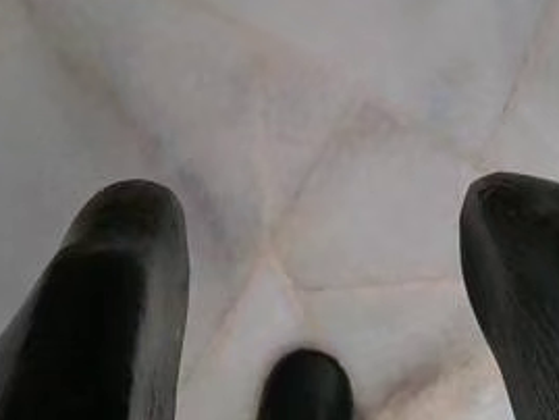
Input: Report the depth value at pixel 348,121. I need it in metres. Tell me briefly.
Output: Pixel 348,121 lies at roughly 0.69 m from the camera.
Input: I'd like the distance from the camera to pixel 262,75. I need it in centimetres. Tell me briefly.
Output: In camera coordinates, pixel 262,75 has a depth of 69 cm.
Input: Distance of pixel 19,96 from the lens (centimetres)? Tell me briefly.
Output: Seen from the camera, pixel 19,96 lies at a depth of 70 cm.
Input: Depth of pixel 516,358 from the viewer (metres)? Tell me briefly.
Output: From the lens, pixel 516,358 is about 0.09 m away.
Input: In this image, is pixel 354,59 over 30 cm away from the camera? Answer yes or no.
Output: yes
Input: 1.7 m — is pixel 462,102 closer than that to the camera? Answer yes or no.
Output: yes
